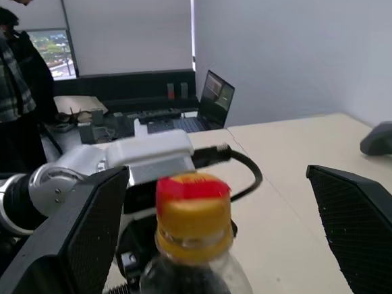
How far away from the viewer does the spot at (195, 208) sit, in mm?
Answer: Around 91 millimetres.
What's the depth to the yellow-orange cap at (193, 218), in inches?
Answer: Around 3.6 inches.
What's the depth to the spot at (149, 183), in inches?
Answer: Around 5.0 inches.
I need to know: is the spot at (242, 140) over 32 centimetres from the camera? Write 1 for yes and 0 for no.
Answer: 1
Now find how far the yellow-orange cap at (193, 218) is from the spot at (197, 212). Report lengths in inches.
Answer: Around 0.1 inches.
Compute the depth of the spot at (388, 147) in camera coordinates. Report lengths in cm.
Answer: Around 54.6 centimetres.
